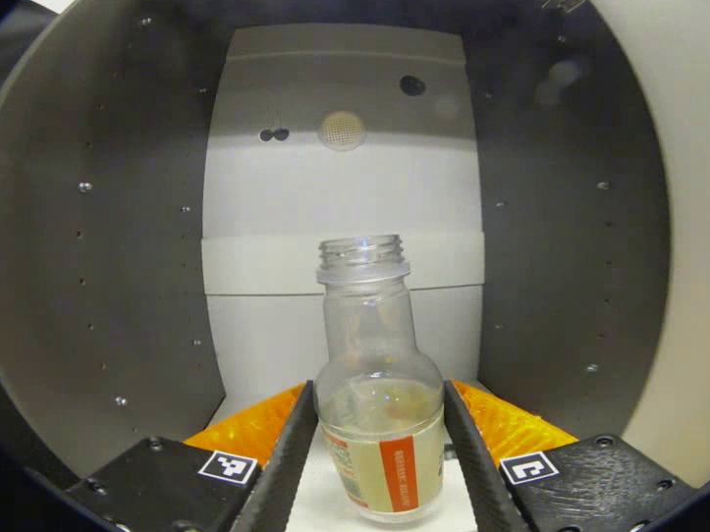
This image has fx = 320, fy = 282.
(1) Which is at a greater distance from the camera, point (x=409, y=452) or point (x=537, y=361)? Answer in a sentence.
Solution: Ranking point (x=409, y=452) and point (x=537, y=361) by depth, the farther comes out as point (x=537, y=361).
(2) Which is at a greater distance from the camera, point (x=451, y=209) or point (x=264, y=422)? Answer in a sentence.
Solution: Ranking point (x=451, y=209) and point (x=264, y=422) by depth, the farther comes out as point (x=451, y=209).
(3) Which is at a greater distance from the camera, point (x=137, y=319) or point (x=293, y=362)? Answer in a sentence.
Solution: Ranking point (x=137, y=319) and point (x=293, y=362) by depth, the farther comes out as point (x=293, y=362).
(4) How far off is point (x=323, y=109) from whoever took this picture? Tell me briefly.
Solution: The camera sees point (x=323, y=109) at a depth of 31.5 cm.
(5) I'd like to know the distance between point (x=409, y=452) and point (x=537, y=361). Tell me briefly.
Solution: The 3D distance between point (x=409, y=452) and point (x=537, y=361) comes to 20.7 cm.
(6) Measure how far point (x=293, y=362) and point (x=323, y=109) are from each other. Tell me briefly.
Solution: The Euclidean distance from point (x=293, y=362) to point (x=323, y=109) measures 32.3 cm.
